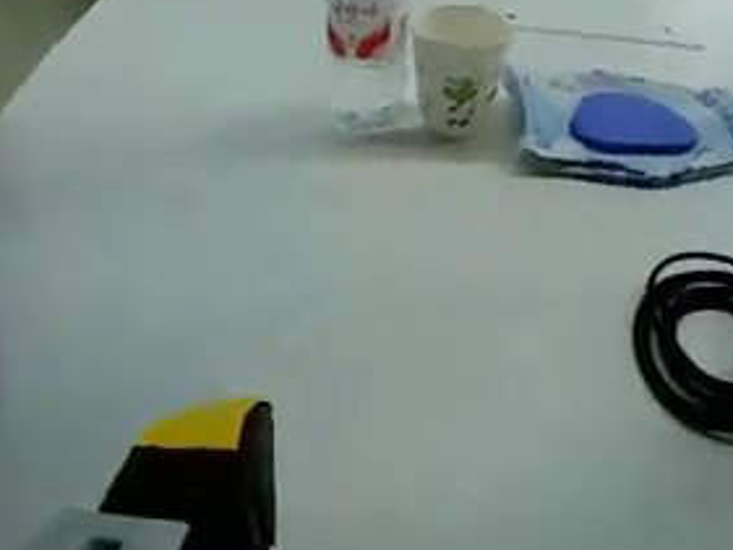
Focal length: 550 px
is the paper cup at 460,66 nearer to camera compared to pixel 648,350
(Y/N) N
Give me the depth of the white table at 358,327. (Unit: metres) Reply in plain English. Somewhere near 0.291 meters.
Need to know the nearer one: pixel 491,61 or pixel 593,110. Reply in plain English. Going with pixel 491,61.
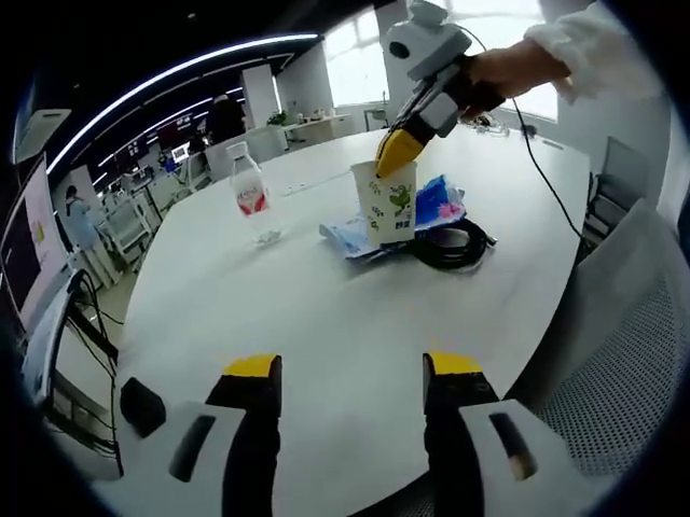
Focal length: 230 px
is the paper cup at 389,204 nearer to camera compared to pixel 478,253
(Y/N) Y
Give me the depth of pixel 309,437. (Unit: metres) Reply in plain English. Somewhere near 0.137 meters.
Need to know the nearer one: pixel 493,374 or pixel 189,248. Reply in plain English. Going with pixel 493,374.
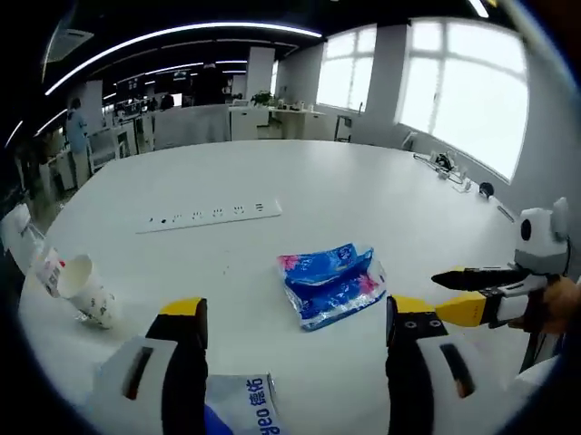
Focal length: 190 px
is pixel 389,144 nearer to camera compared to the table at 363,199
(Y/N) N
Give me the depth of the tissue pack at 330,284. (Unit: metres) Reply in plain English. Somewhere near 0.224 meters.
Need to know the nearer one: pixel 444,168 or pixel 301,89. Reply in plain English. Going with pixel 444,168.
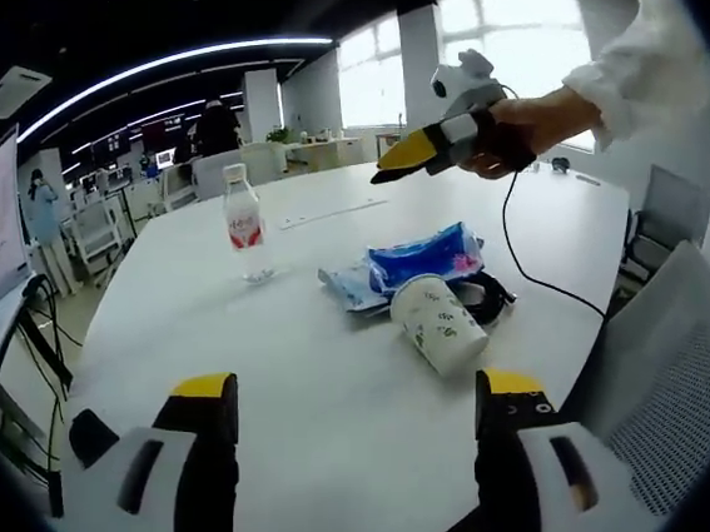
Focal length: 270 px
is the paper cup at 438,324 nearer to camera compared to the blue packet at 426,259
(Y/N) Y
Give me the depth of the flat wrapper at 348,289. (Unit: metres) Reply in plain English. Somewhere near 0.320 meters.
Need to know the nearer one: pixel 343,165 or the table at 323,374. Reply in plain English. Going with the table at 323,374.
